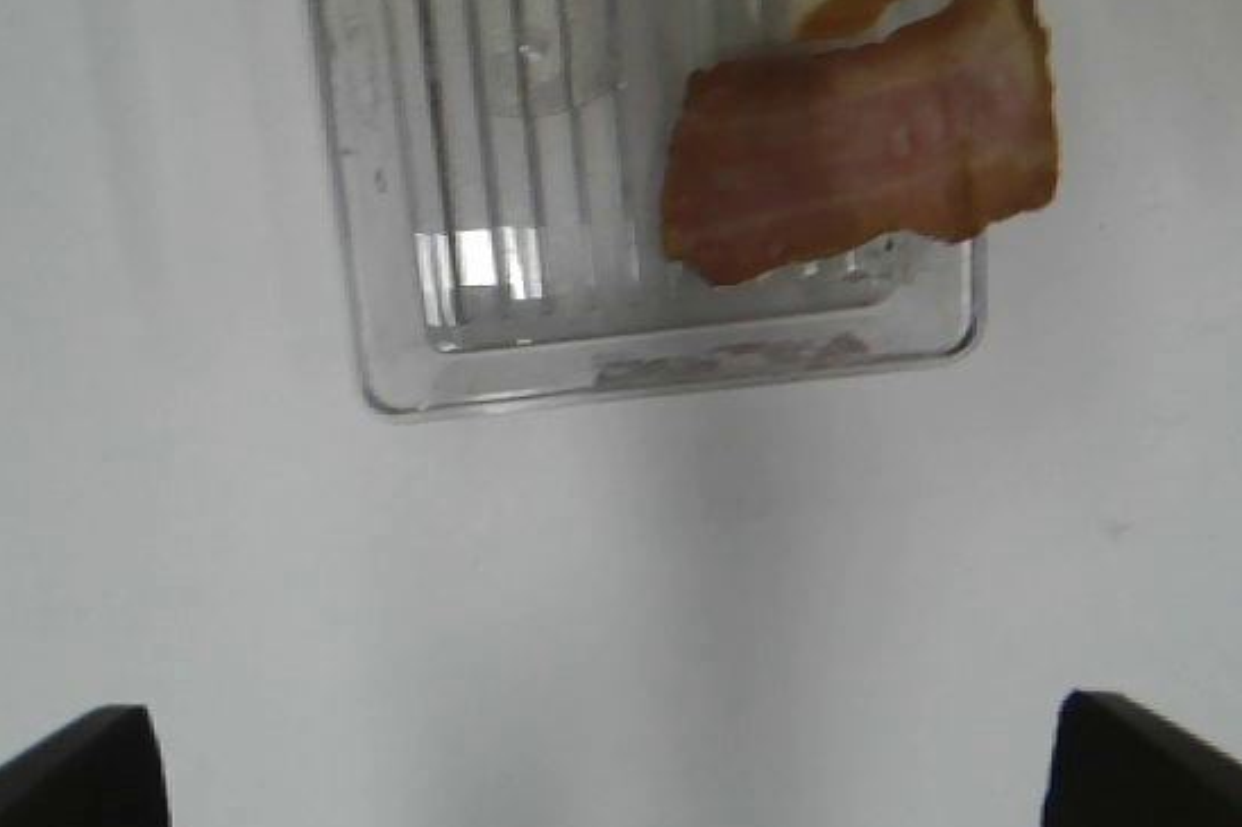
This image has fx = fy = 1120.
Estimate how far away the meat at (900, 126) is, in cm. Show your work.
Actual span: about 8.9 cm
Edge pixels: (666, 172), (1051, 98)
Span in pixels = sqrt((1051 - 666)^2 + (172 - 98)^2) = 392 px
Depth = focal length * actual span / span in pixels = 1120 * 8.9 / 392 = 25.4 cm
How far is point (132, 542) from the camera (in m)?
0.30
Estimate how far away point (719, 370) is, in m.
0.29
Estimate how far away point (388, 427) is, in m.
0.30
